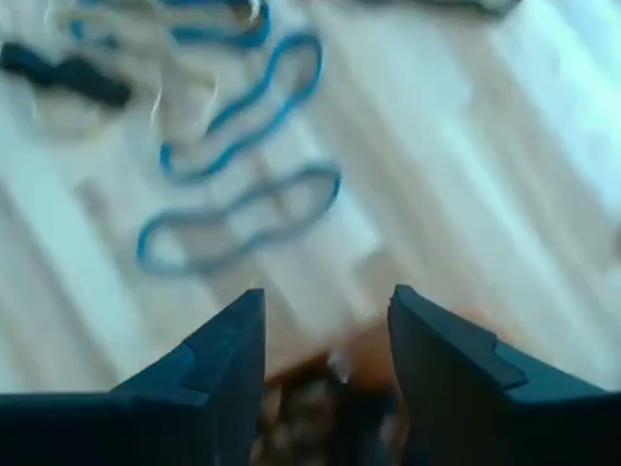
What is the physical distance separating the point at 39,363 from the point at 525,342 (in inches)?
14.36

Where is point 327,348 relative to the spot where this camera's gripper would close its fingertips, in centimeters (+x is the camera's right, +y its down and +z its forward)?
(0.7, 6.8, 20.4)

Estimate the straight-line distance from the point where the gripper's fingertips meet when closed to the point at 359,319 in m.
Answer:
0.21

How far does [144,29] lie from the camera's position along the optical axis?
32.4 cm

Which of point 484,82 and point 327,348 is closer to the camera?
point 327,348

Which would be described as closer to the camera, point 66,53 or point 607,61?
point 66,53

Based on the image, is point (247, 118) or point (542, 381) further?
point (247, 118)

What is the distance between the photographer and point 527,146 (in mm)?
336

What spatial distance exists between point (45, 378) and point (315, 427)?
0.661 ft

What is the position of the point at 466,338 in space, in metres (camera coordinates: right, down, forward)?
(0.028, 0.019, 0.077)

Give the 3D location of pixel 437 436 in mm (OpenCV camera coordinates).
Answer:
(24, 38, 79)

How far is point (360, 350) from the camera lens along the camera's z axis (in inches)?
12.31

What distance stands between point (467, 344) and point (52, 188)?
0.33m

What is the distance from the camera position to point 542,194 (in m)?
0.33

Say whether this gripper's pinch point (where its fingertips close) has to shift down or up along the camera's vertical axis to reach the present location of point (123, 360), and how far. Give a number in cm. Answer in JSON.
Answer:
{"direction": "down", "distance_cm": 7.6}

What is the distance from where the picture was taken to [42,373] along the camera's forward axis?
30.0cm

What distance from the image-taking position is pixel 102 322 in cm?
30.6

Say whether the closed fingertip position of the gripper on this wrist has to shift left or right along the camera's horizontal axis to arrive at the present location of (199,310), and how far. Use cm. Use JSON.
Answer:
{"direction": "left", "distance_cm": 8.9}

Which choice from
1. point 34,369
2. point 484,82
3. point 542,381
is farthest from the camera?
point 484,82

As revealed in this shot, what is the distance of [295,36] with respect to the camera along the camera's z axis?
331 mm

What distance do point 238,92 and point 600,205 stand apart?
29.6 cm

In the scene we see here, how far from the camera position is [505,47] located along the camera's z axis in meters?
0.34

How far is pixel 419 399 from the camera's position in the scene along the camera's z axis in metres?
0.09

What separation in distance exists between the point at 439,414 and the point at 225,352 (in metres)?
0.04

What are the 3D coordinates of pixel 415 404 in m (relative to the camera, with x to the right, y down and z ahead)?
(0.022, 0.036, 0.089)

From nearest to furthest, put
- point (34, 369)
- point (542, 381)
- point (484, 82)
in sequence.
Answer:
1. point (542, 381)
2. point (34, 369)
3. point (484, 82)

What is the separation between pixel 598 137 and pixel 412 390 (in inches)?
13.42
